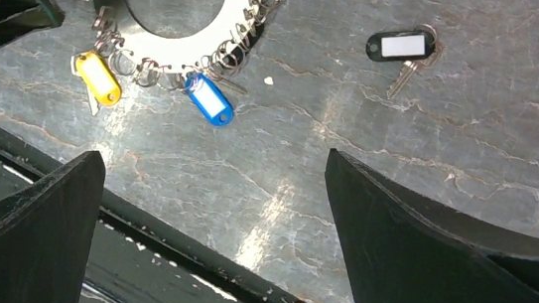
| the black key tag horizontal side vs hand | right |
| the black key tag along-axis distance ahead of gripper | 0.156 metres |
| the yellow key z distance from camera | 0.355 metres |
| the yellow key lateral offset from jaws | left 0.105 metres |
